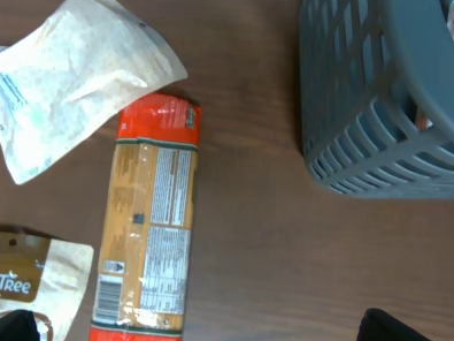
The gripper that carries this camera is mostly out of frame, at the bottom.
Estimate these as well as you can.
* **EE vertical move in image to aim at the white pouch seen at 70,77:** up
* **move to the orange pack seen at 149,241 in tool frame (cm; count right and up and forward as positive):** (-3, -12, 23)
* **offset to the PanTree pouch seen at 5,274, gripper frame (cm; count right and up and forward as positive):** (-17, -15, 21)
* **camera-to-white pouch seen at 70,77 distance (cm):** 38
